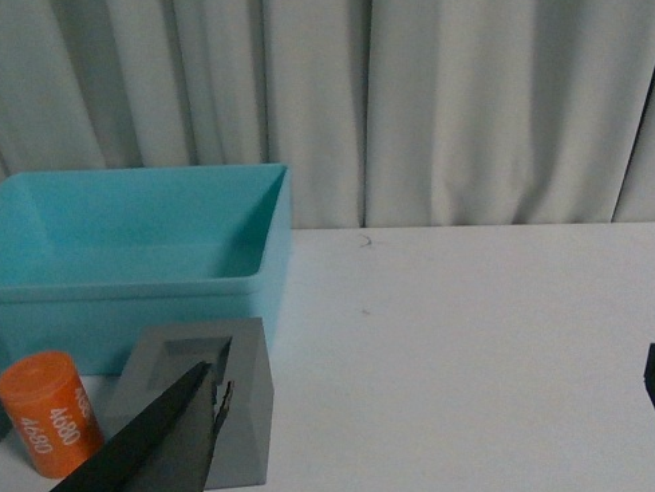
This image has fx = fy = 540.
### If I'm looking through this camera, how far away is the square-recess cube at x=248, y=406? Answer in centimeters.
33.8cm.

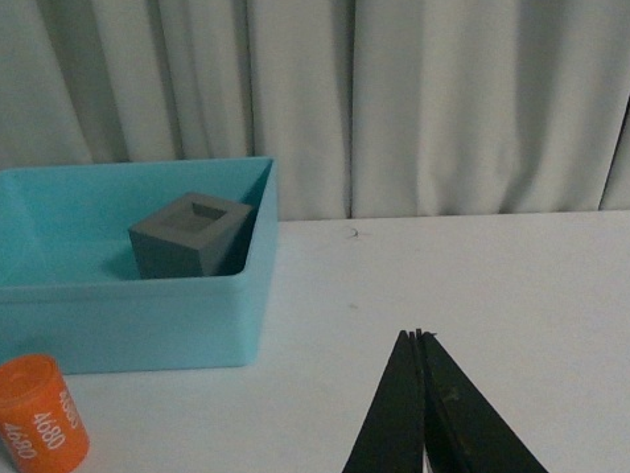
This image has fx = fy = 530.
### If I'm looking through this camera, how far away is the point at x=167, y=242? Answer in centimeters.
49.9cm.

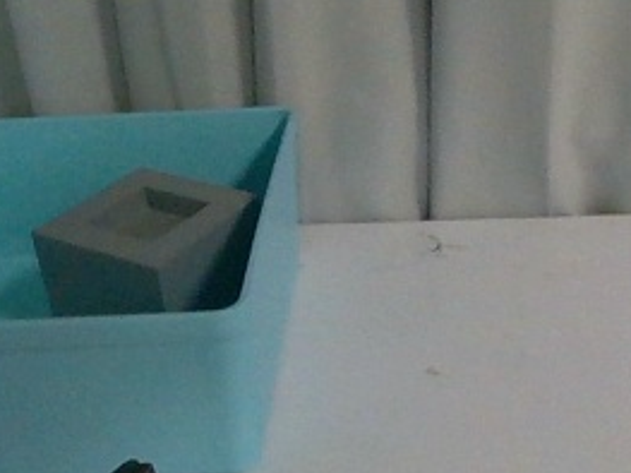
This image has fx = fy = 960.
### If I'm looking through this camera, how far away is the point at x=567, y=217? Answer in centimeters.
67.6cm.

